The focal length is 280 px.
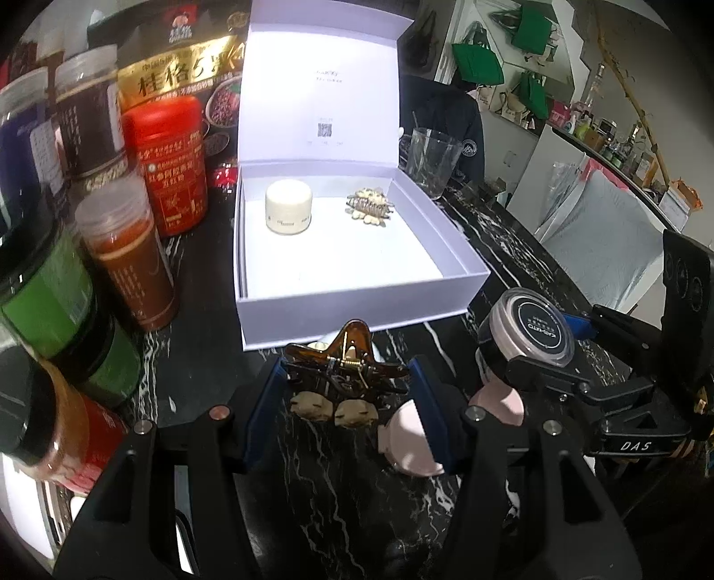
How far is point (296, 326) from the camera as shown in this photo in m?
0.20

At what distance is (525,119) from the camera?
1.88 meters

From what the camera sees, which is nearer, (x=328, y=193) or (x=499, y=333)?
(x=499, y=333)

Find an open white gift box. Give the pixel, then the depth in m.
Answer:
(357,304), 0.204 m

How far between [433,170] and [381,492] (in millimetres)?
431

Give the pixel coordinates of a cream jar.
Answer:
(289, 206)

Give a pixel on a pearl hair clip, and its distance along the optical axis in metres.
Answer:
(368, 204), 0.329 metres

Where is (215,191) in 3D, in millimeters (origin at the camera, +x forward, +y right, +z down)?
(354, -197, -140)

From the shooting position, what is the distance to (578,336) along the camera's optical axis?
0.15 meters

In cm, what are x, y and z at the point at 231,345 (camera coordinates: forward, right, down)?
(20.5, -9.5, 4.9)

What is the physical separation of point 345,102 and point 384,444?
1.270 feet

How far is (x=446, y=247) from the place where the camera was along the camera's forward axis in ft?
0.96

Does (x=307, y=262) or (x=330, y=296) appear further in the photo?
(x=307, y=262)

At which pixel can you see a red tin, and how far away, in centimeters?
(168, 165), 21.2 centimeters

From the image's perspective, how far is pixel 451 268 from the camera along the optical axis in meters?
0.29

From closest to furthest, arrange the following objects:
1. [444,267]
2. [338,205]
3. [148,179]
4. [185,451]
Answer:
[185,451] → [148,179] → [444,267] → [338,205]

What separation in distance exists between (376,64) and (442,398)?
0.42 metres

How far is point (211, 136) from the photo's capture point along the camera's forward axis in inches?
11.80

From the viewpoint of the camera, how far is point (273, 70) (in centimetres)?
26.6

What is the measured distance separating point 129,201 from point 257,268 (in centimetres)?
14.7

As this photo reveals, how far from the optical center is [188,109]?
200 mm

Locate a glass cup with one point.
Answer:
(431, 161)

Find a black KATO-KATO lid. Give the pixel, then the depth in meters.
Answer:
[529, 330], 0.135 meters
